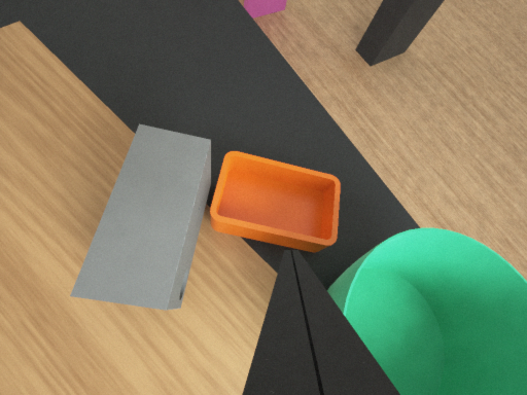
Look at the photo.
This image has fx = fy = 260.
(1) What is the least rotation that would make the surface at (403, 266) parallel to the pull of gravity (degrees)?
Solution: about 13 degrees
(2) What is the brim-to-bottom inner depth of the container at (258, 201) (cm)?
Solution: about 3.1 cm
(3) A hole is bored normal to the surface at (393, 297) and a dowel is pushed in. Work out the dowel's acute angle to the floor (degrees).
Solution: about 90 degrees
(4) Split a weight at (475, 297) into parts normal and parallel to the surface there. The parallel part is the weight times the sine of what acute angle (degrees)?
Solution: about 79 degrees
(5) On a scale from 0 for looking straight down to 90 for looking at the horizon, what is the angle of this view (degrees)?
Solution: about 24 degrees
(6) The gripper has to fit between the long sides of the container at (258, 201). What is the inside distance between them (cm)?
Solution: about 6.6 cm
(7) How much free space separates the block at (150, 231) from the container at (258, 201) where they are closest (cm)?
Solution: about 0.9 cm
